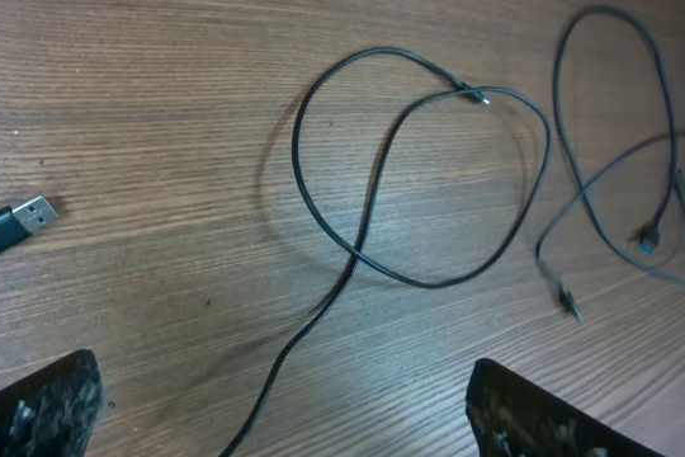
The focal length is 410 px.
If I wanted my jaws lined up with the smaller plug at (566, 298), how far would I slide sideways in cm? Roughly is fine. Answer in JSON. Count right as positive.
=> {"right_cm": 25}
what is distance of the smaller plug at (566, 298) to the camera
Use cm. Roughly is fine. Answer in JSON.
=> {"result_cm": 36}
